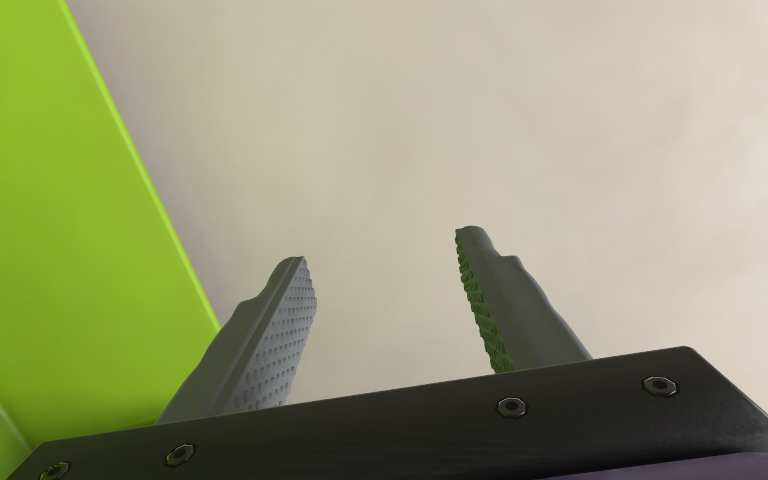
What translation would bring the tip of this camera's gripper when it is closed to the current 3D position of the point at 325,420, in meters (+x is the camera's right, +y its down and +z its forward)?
(-0.009, 0.016, -0.115)

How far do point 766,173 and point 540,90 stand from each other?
1.026 feet

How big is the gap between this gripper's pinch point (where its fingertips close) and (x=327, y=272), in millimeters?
446

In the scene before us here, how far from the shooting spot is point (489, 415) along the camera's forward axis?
0.211 feet

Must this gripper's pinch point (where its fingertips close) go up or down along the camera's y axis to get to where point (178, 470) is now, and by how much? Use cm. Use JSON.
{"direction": "down", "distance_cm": 2.2}

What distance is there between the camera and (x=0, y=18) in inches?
18.24

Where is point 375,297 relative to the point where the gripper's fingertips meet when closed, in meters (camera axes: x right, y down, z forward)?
(-0.012, 0.069, 0.449)

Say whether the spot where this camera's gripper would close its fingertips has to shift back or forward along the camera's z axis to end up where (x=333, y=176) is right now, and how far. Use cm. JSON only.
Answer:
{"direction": "forward", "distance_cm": 39.5}

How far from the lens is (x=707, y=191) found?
22.84 inches

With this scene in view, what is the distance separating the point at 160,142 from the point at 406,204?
0.322 m

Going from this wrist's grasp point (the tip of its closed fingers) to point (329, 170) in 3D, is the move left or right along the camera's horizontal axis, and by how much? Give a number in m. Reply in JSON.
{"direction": "left", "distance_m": 0.070}

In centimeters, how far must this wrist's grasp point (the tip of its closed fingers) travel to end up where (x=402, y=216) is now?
41.4

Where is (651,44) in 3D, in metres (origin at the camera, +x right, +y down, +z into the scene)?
(0.312, -0.228, 0.526)

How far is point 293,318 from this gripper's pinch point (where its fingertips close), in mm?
46

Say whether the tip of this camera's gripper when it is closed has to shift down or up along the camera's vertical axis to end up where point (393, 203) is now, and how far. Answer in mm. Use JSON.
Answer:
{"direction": "up", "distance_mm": 60}

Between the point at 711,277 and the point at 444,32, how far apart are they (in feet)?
1.599

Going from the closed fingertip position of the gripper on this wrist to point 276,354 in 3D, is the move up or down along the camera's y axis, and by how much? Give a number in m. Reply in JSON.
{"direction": "down", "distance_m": 0.021}

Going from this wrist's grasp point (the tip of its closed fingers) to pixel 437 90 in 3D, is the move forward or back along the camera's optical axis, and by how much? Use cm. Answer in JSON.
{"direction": "forward", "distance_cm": 36.0}

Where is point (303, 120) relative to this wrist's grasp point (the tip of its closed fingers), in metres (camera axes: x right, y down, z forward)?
(-0.100, -0.160, 0.373)

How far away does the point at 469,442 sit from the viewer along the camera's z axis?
0.060 m
